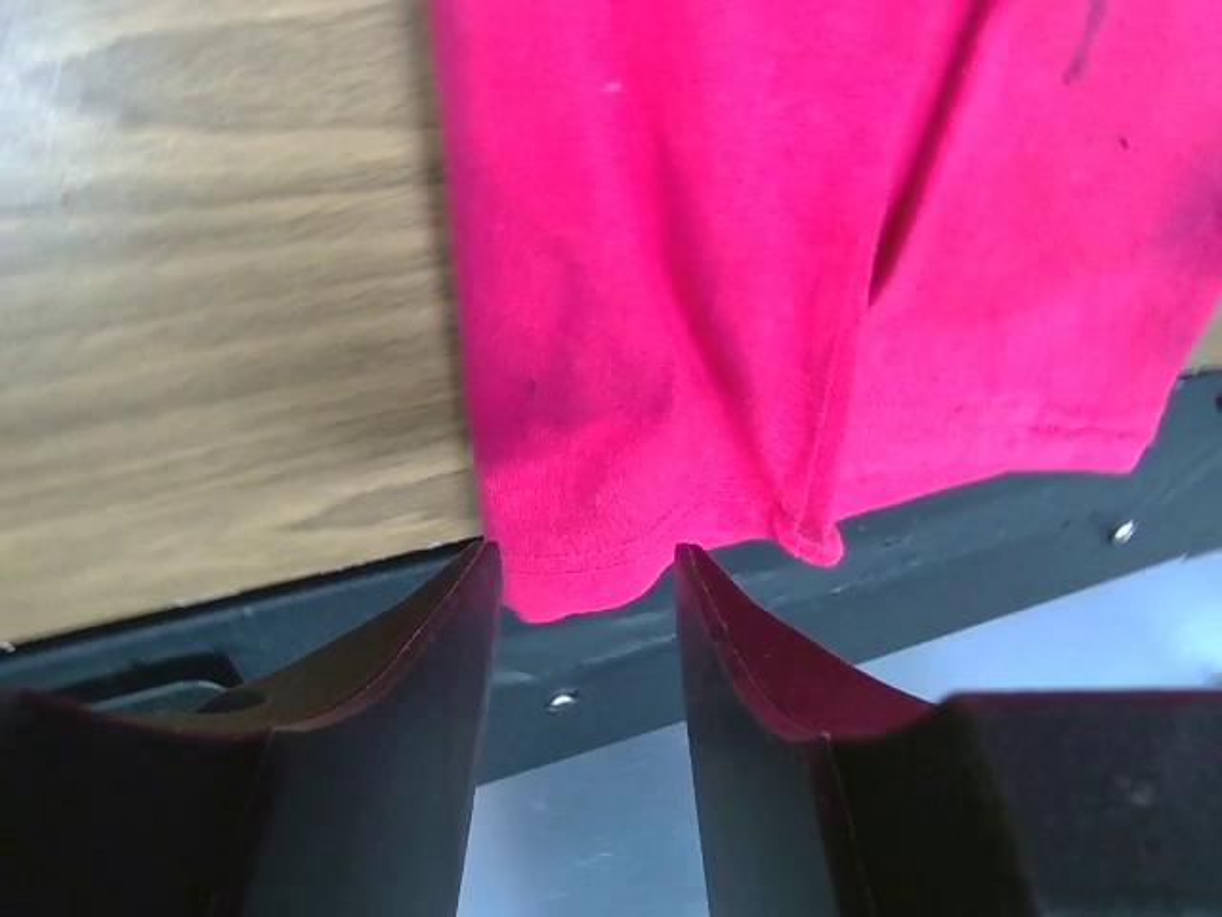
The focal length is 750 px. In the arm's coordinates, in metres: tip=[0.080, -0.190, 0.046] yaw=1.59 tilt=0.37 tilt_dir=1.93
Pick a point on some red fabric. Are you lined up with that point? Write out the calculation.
Red fabric: at (808, 262)
Where the gripper would land: (545, 470)
Gap right in the image ≈ 0.060 m
Gap up in the image ≈ 0.040 m
Image right, in the arm's axes = (cos(yaw), sin(yaw)) = (cos(1.59), sin(1.59)) = (-0.019, 1.000)
Image up, in the arm's axes = (-sin(yaw), cos(yaw)) = (-1.000, -0.019)
Move = gap right * image right + gap up * image up = 0.060 * (-0.019, 1.000) + 0.040 * (-1.000, -0.019) = (-0.041, 0.059) m
New position = tip + move = (0.080, -0.190) + (-0.041, 0.059) = (0.039, -0.131) m
Distance to move = sqrt((-0.041)^2 + 0.059^2) = 0.072 m
Lined up (within 0.02 m)? 0.072 >= 0.02, so no
